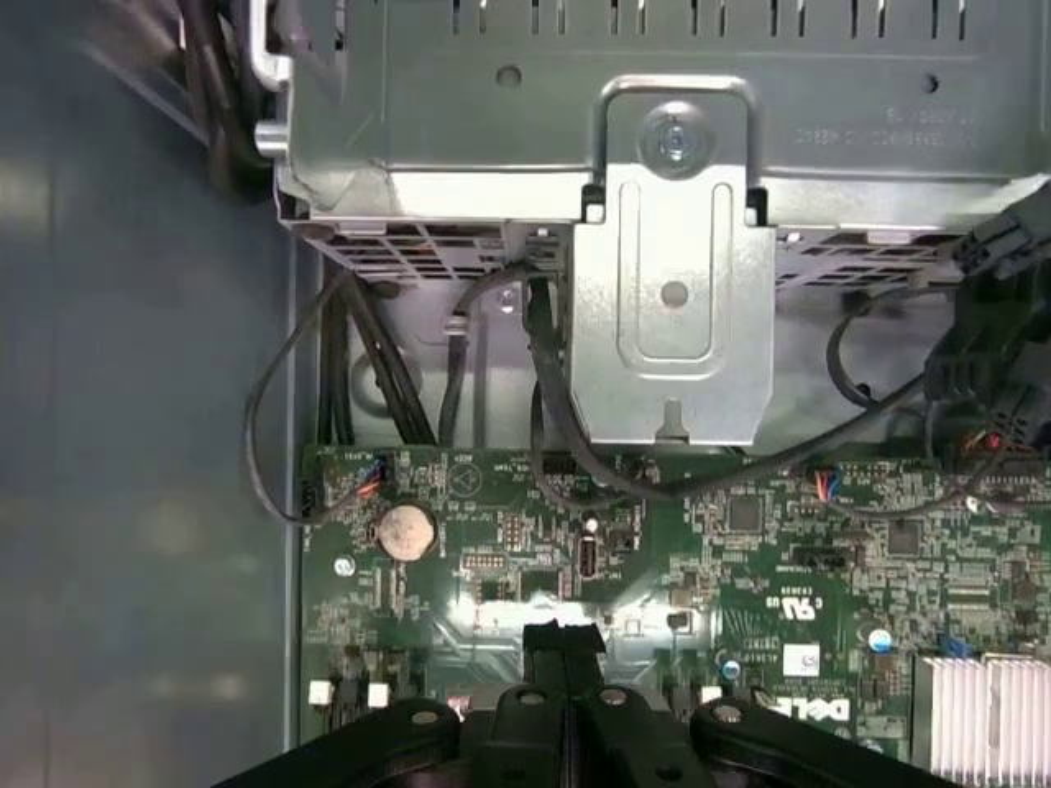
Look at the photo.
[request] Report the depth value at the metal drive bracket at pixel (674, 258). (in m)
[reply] Approximately 0.155 m.
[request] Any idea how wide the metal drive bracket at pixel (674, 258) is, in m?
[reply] Approximately 0.048 m.
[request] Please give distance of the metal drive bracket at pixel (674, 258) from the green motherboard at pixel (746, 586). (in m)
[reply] Approximately 0.139 m.
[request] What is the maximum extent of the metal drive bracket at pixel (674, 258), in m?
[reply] Approximately 0.087 m.
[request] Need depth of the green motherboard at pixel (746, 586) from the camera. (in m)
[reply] Approximately 0.238 m.
